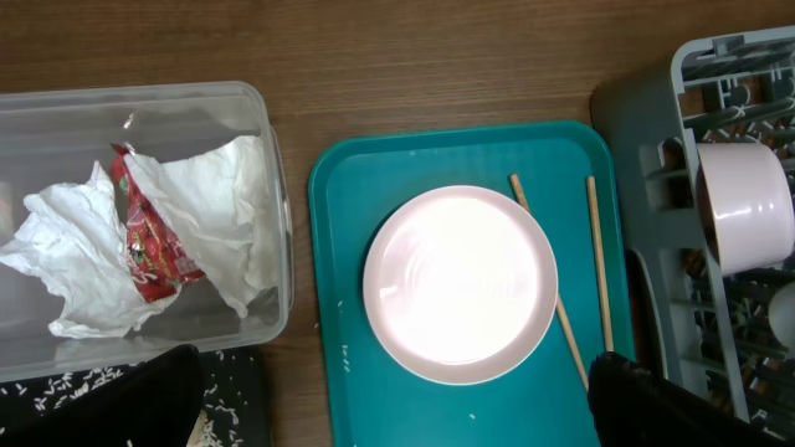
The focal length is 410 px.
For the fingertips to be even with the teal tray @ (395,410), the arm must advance 198 mm.
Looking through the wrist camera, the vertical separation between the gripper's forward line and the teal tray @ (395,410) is 258 mm down.
